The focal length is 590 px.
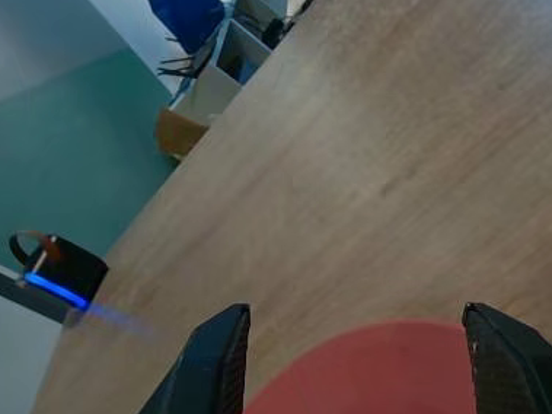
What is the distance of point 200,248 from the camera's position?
45.7 cm

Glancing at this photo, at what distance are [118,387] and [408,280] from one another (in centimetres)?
29.6

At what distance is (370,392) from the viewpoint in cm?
19.5

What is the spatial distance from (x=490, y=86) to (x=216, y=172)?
1.054ft

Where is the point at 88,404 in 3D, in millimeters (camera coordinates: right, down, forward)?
(-154, 163, 480)

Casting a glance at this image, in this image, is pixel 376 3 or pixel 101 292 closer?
pixel 376 3

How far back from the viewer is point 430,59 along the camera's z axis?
307 mm

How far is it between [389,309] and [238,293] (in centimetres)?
14.1

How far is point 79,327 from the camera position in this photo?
684 millimetres

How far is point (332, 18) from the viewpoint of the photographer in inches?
19.67

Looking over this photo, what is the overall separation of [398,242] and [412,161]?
0.045 m

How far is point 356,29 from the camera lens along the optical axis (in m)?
0.433

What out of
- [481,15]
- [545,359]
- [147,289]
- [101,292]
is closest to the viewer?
[545,359]

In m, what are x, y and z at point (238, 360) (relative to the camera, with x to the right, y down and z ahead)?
(-0.006, 0.025, 0.093)

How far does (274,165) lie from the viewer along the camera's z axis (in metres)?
0.419

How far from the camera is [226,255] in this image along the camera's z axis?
0.396 meters

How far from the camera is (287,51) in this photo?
1.852 feet

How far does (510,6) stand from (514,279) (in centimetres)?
14.8

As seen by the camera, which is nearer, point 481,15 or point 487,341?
point 487,341

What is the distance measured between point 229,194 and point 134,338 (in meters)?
0.138

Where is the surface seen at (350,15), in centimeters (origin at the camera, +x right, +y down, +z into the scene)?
(5.7, -14.6, 46.3)

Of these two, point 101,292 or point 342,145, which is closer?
point 342,145

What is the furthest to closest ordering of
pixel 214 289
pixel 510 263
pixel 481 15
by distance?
pixel 214 289
pixel 481 15
pixel 510 263
